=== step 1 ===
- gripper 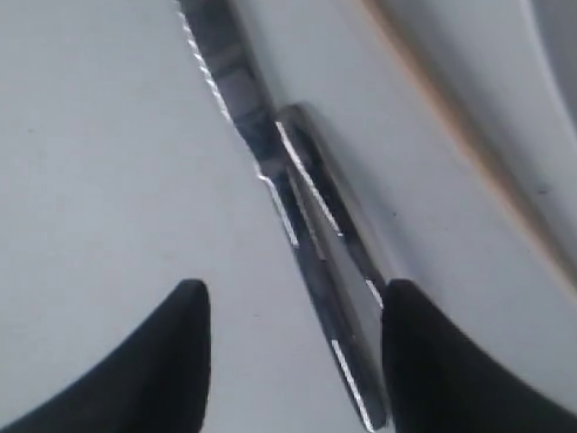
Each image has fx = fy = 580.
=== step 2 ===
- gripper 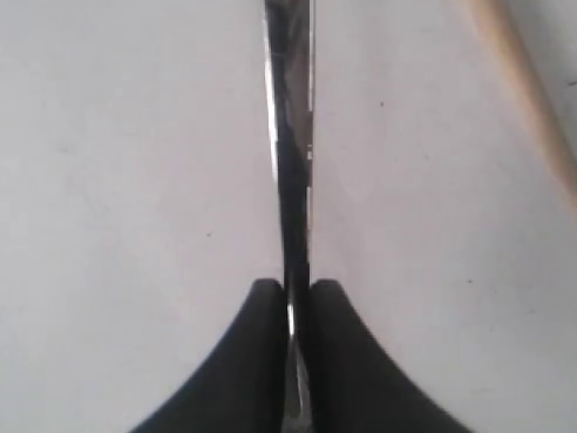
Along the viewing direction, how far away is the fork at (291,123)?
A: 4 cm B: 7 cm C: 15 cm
C

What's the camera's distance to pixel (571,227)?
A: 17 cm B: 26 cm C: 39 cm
A

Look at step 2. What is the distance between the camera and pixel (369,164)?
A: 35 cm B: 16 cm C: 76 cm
B

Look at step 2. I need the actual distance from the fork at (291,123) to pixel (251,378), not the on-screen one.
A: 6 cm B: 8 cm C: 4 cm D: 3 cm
B

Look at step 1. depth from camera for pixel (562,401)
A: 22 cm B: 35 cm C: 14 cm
A

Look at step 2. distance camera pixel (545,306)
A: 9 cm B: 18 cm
B

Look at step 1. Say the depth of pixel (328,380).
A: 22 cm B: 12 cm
A

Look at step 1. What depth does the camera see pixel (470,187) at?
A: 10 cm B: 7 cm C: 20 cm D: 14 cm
C

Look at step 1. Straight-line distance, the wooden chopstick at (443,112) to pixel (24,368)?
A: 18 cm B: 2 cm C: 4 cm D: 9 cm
A

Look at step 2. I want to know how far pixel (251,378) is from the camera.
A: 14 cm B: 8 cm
B

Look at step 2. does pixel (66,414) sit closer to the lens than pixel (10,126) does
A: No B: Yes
A

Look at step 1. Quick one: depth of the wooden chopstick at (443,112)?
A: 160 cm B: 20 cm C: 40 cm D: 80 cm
B

